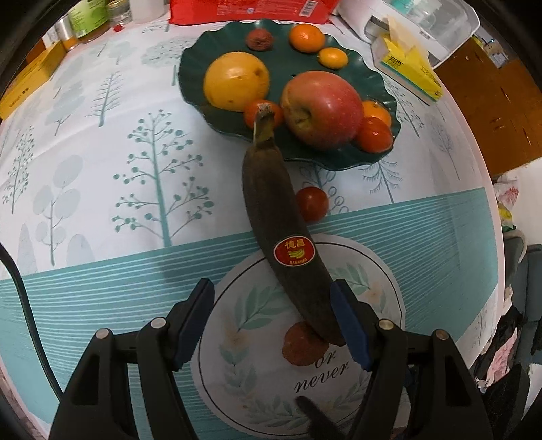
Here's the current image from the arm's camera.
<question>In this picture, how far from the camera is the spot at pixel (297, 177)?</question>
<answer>16.5 cm.</answer>
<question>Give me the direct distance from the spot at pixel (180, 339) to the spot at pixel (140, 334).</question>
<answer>1.7 cm.</answer>
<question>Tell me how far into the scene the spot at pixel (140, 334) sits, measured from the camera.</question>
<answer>6.2 cm.</answer>
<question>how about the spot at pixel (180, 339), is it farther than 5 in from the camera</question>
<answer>Nope.</answer>
